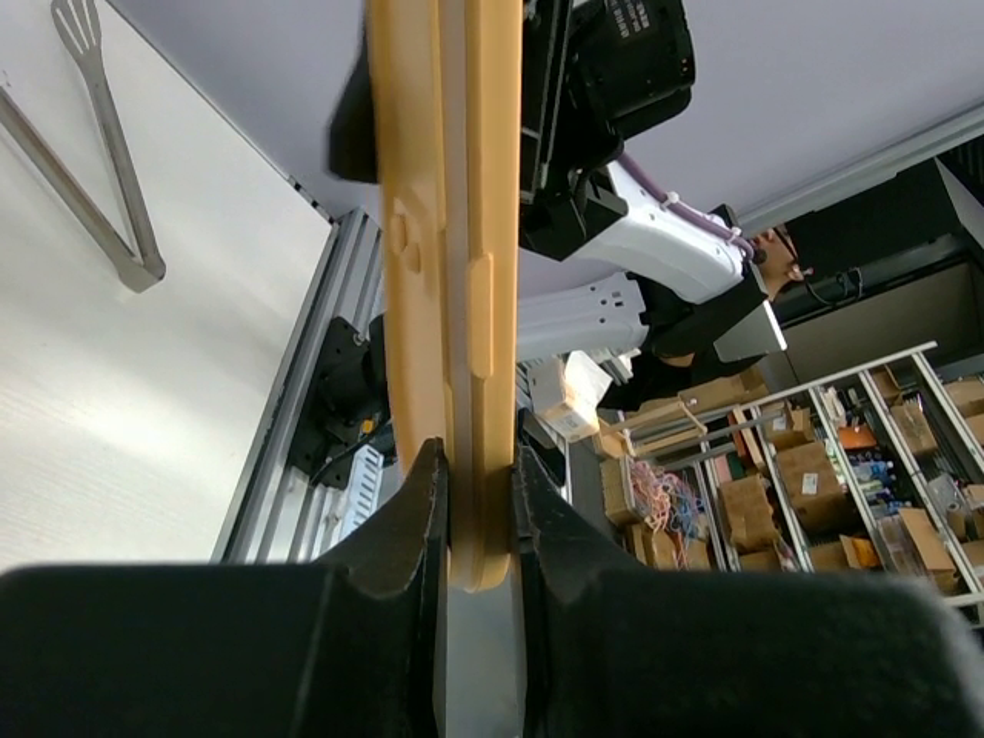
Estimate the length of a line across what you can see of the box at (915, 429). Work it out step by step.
Physical span ≈ 33.7 cm
Edge pixels: (902, 404), (928, 454)
Span in the image = √((928 − 902)² + (454 − 404)²) = 56 px
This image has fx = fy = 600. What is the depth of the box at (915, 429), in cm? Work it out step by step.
Depth = focal length × physical span ÷ span in the image = 600 × 33.7 ÷ 56 = 361.1 cm
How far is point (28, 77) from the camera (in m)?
0.47
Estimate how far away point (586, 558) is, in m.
0.07
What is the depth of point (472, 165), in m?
0.09
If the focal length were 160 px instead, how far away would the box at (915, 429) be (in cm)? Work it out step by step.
Depth = focal length × physical span ÷ span in the image = 160 × 33.7 ÷ 56 = 96.3 cm
